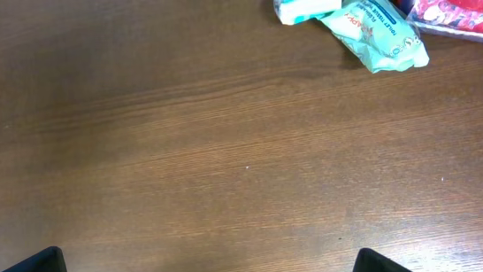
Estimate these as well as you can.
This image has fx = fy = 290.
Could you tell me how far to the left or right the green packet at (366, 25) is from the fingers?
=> Right 0.189m.
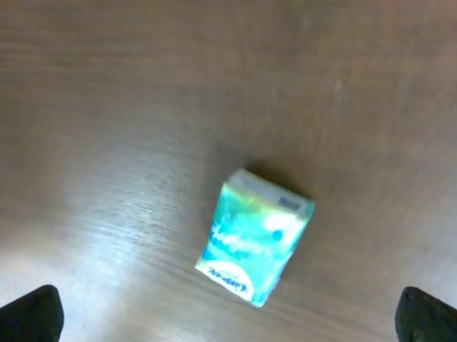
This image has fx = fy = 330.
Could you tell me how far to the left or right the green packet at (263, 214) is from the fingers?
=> Right 0.020m.
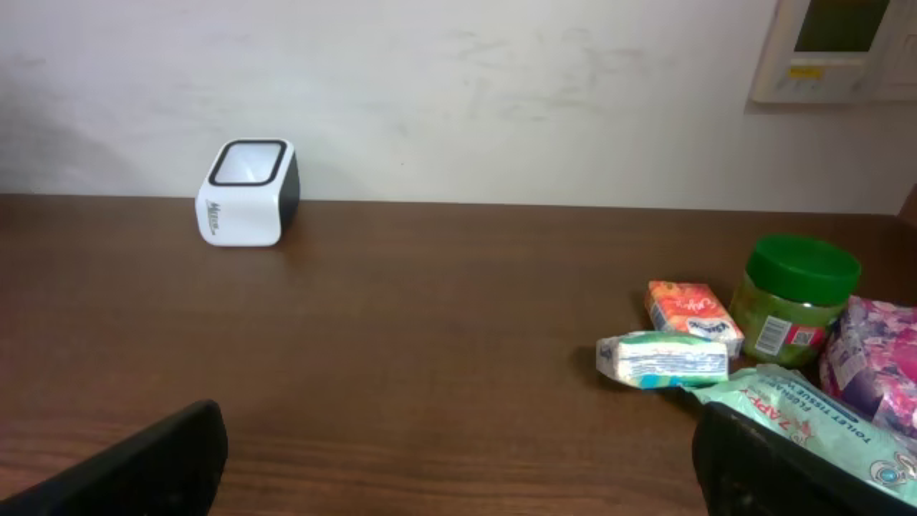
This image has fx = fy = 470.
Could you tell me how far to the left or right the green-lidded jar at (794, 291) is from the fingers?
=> Right 0.236m.
